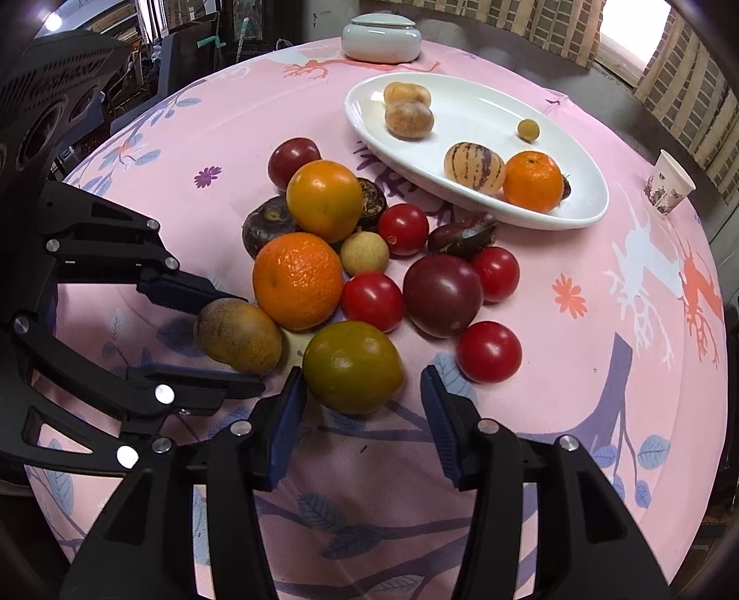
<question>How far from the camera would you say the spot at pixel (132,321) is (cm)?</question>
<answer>I'd say 13.5 cm.</answer>
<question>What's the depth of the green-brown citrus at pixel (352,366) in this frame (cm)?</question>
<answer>Depth: 10.2 cm.</answer>
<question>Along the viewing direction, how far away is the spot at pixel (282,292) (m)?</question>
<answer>Looks like 0.117 m.</answer>
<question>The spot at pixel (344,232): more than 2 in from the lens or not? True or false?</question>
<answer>True</answer>
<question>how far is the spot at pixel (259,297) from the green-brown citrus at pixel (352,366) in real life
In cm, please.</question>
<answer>Straight line: 5.6 cm.</answer>
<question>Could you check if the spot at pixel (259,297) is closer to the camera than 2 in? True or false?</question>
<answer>False</answer>
